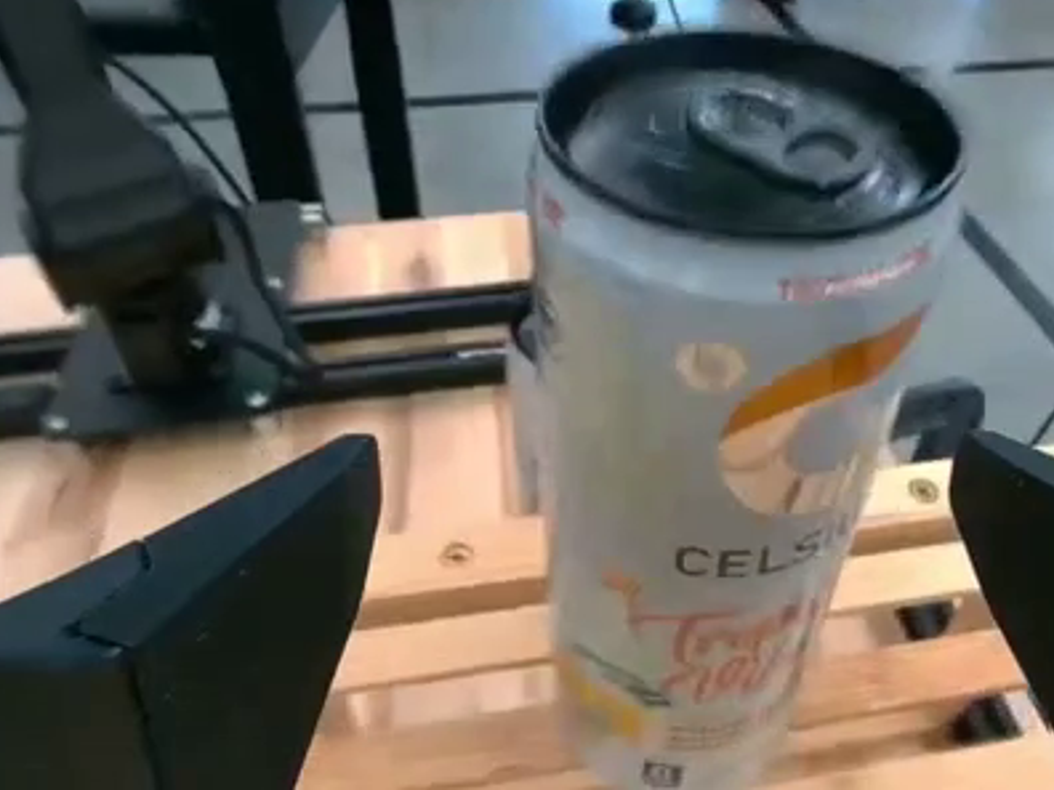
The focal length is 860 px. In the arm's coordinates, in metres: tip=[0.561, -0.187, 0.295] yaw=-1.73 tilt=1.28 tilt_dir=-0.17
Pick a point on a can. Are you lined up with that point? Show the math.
Can: at (735, 365)
Going straight down, the gripper lands at: (675, 464)
Gap right in the picture ≈ 0.007 m
Gap up in the picture ≈ 0.003 m
Picture right, in the arm's axes = (cos(yaw), sin(yaw)) = (cos(-1.73), sin(-1.73)) = (-0.159, -0.987)
Picture up, in the arm's axes = (-sin(yaw), cos(yaw)) = (0.987, -0.159)
Move = gap right · picture right + gap up · picture up = 0.007 · (-0.159, -0.987) + 0.003 · (0.987, -0.159) = (0.002, -0.007) m
Target = tip + move = (0.561, -0.187) + (0.002, -0.007) = (0.563, -0.194) m
Length of the move = √(0.002² + (-0.007)²) = 0.007 m
Lined up (within 0.02 m)? 0.007 < 0.02, so yes
